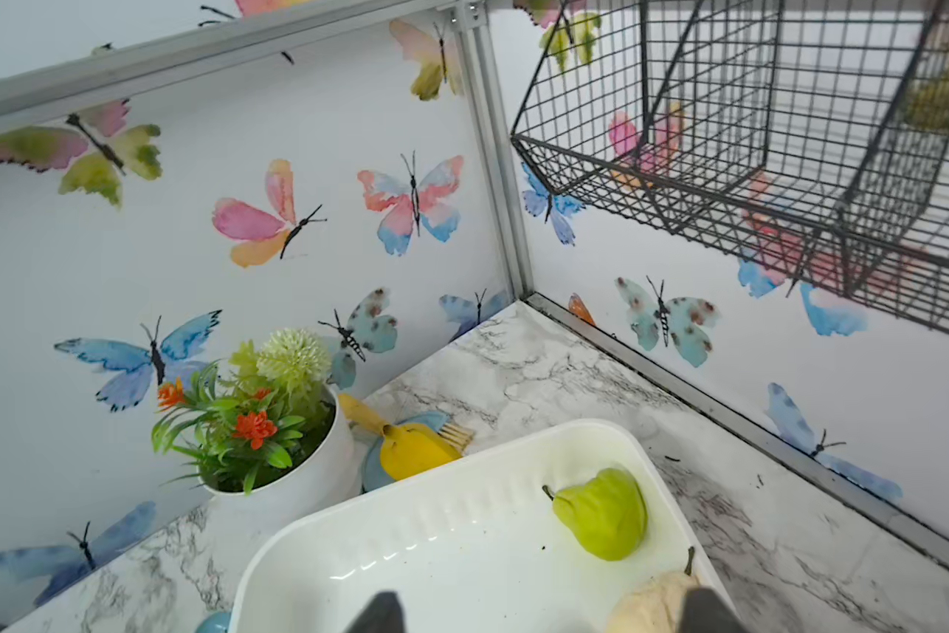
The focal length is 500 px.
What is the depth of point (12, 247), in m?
0.435
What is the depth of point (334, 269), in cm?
62.1
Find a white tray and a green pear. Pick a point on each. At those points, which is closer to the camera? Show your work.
White tray: pixel (456, 538), depth ~ 47.5 cm
Green pear: pixel (598, 507), depth ~ 41.2 cm
Depths: 41.2 < 47.5
Closer: green pear
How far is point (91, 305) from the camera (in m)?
0.484
